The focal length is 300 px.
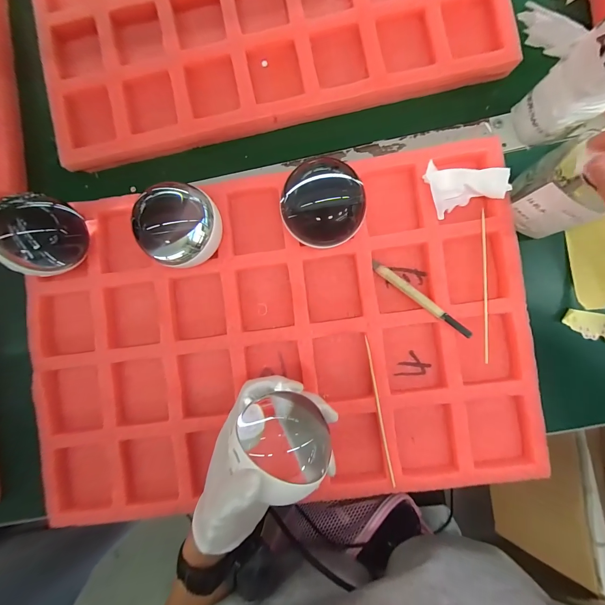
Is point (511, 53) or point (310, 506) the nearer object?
point (511, 53)

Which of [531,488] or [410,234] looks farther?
[531,488]

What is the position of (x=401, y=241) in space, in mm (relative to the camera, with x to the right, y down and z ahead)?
(99, -61, 300)

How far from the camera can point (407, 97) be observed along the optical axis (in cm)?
32.6

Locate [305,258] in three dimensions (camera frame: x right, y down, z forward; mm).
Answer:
(3, -45, 306)

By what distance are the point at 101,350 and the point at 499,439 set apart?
0.407 meters

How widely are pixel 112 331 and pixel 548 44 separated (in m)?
0.492

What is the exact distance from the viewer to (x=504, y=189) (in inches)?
11.06

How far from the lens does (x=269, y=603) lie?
0.918 feet

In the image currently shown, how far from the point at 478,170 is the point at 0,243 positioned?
439mm

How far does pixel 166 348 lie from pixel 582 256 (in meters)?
0.433

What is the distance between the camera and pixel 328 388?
310 mm

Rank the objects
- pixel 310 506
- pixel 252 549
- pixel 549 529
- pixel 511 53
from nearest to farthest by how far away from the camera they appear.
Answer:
pixel 252 549 → pixel 511 53 → pixel 310 506 → pixel 549 529

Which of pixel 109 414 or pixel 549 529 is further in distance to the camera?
pixel 549 529

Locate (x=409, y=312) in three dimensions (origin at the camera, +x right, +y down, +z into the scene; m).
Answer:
(0.107, 0.010, 0.299)

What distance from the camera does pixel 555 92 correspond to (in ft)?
0.890

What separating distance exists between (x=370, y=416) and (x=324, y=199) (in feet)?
0.712

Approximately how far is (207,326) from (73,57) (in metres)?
0.343

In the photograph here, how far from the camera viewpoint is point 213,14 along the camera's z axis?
32.5cm

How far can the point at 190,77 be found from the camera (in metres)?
0.323

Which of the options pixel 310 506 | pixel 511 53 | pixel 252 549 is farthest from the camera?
pixel 310 506

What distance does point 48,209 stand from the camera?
0.279 meters

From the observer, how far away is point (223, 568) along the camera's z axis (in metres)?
0.276
